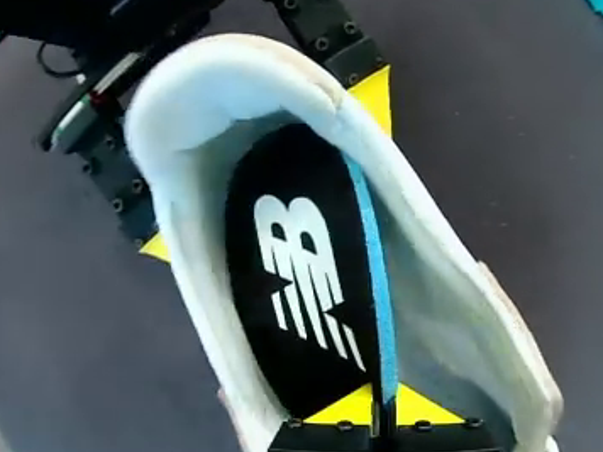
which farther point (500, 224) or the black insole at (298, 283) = Point (500, 224)
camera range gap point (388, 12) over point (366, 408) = 8.5 centimeters
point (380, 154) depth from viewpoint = 9.1 centimeters
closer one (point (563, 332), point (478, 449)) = Point (478, 449)
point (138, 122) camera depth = 8.0 centimeters
